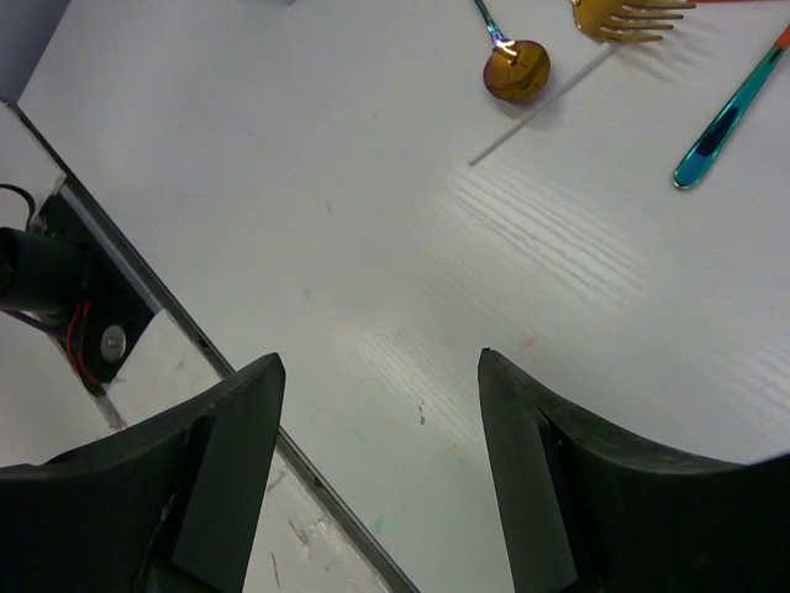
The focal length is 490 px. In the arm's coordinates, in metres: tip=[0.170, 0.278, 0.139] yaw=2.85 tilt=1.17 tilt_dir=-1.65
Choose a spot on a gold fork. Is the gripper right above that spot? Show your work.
Gold fork: at (621, 21)
Going straight down, the gripper lands at: (490, 385)
Gap right in the image ≈ 0.083 m
Gap up in the image ≈ 0.176 m
Image right, in the arm's axes = (cos(yaw), sin(yaw)) = (cos(2.85), sin(2.85)) = (-0.958, 0.287)
Image up, in the arm's axes = (-sin(yaw), cos(yaw)) = (-0.287, -0.958)
Move = gap right × image right + gap up × image up = 0.083 × (-0.958, 0.287) + 0.176 × (-0.287, -0.958) = (-0.130, -0.145) m
New position = tip + move = (0.170, 0.278) + (-0.130, -0.145) = (0.040, 0.133) m
Length of the move = √((-0.130)² + (-0.145)²) = 0.195 m
Lined up (within 0.02 m)? 0.195 ≥ 0.02, so no
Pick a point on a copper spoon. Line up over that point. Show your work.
Copper spoon: at (516, 68)
Going straight down, the gripper lands at: (490, 385)
Gap right in the image ≈ 0.031 m
Gap up in the image ≈ 0.157 m
Image right, in the arm's axes = (cos(yaw), sin(yaw)) = (cos(2.85), sin(2.85)) = (-0.958, 0.287)
Image up, in the arm's axes = (-sin(yaw), cos(yaw)) = (-0.287, -0.958)
Move = gap right × image right + gap up × image up = 0.031 × (-0.958, 0.287) + 0.157 × (-0.287, -0.958) = (-0.075, -0.142) m
New position = tip + move = (0.170, 0.278) + (-0.075, -0.142) = (0.095, 0.136) m
Length of the move = √((-0.075)² + (-0.142)²) = 0.161 m
Lined up before moving (within 0.02 m)? 0.161 ≥ 0.02, so no
